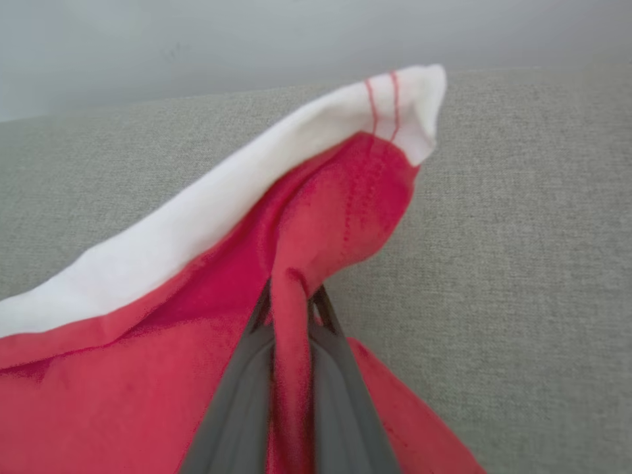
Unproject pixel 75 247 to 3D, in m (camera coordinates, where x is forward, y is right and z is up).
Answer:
(0.173, -0.136, -0.005)

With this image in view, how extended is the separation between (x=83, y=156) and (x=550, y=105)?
0.870 ft

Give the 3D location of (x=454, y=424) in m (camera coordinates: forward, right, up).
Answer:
(0.103, 0.046, -0.062)

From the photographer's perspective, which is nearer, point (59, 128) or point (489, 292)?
point (489, 292)

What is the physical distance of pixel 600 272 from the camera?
114 millimetres

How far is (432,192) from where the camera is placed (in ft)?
0.47

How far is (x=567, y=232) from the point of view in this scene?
12.3cm

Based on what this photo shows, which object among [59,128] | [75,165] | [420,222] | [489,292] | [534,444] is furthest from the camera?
[59,128]

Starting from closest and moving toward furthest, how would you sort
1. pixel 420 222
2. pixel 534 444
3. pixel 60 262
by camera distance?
1. pixel 534 444
2. pixel 420 222
3. pixel 60 262

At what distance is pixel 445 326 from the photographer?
0.12 m

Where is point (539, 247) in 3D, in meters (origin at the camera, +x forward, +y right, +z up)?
(0.123, 0.083, -0.004)

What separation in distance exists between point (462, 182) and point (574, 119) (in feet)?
0.18

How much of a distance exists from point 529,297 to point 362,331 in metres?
0.06

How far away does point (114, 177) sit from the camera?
0.19 m

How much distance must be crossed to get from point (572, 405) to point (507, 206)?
0.07 meters

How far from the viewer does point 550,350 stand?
107mm

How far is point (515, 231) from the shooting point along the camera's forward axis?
127mm

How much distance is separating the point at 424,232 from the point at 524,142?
0.192 feet

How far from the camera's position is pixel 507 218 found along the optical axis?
13.1 centimetres

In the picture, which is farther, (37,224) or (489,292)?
(37,224)

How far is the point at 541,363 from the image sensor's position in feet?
0.35

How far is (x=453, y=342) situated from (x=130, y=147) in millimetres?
209

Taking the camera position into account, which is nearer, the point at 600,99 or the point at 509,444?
the point at 509,444
